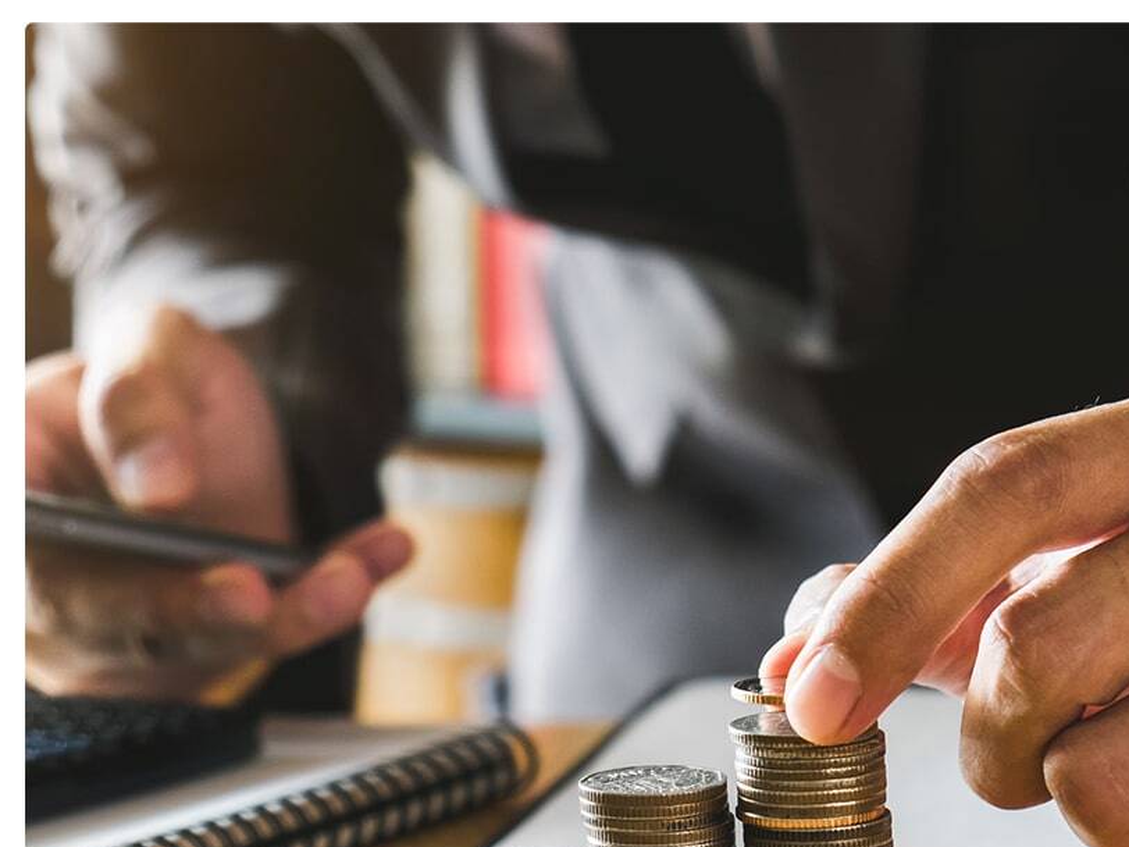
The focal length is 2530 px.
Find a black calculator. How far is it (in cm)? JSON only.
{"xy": [124, 748], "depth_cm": 58.4}
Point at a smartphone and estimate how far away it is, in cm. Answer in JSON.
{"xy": [152, 536], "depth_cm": 57.1}
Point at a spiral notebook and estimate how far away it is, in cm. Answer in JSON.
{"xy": [256, 822], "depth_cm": 53.0}
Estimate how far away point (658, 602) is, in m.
0.75
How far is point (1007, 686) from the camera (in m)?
0.43
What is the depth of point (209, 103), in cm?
75.1
